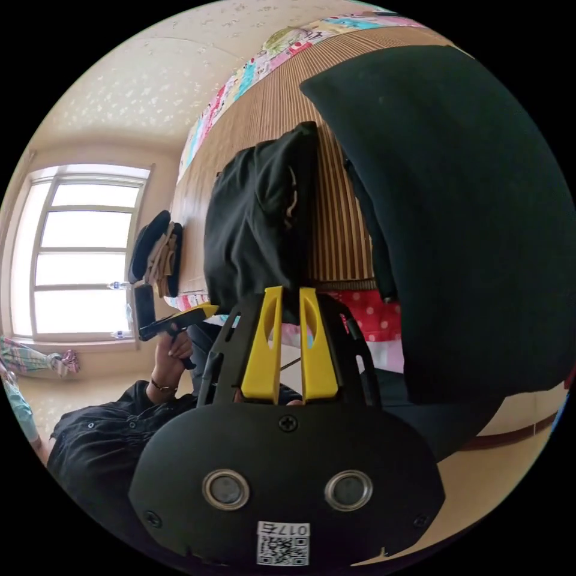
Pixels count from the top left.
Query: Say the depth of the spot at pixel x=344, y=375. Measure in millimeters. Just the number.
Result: 65
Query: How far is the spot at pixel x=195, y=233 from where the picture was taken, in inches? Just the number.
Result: 25.2
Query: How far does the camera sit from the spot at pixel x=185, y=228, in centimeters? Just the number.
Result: 80.0
